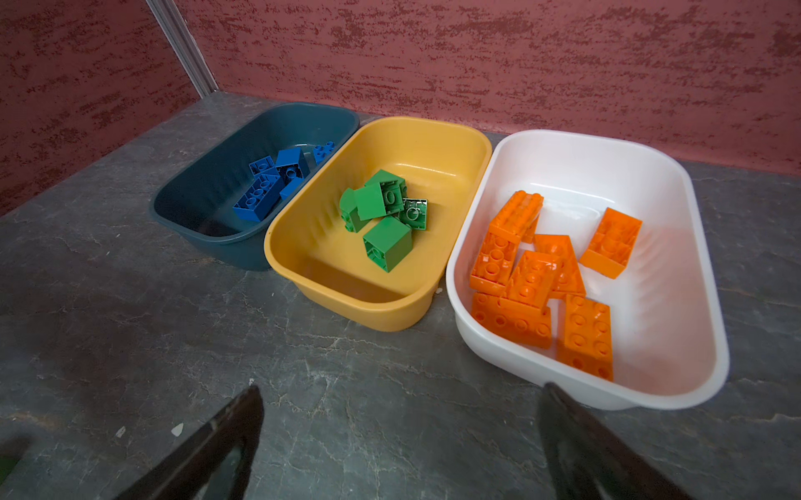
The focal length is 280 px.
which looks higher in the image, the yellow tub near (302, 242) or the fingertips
the yellow tub near (302, 242)
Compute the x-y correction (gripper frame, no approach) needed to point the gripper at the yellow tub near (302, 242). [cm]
left 9.5cm, down 4.6cm
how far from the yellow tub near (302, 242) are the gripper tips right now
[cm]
23.1cm
